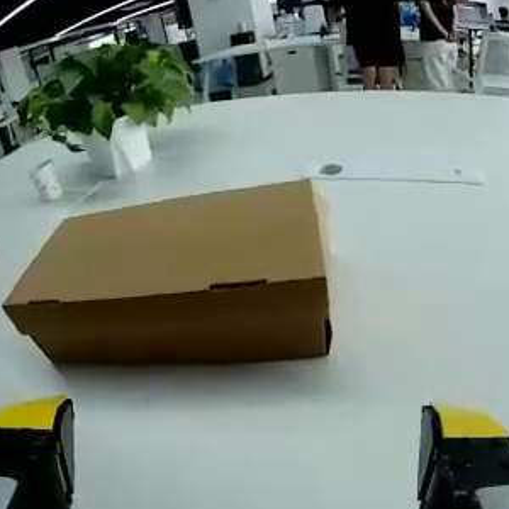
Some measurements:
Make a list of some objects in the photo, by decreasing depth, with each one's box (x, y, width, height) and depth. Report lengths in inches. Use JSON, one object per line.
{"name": "computer monitor", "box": [455, 2, 37, 29], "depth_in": 91.4}
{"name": "white cup", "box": [31, 159, 32, 43], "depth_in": 28.0}
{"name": "green potted plant", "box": [17, 44, 176, 132], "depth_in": 24.8}
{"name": "brown cardboard box", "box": [3, 180, 326, 183], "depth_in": 9.9}

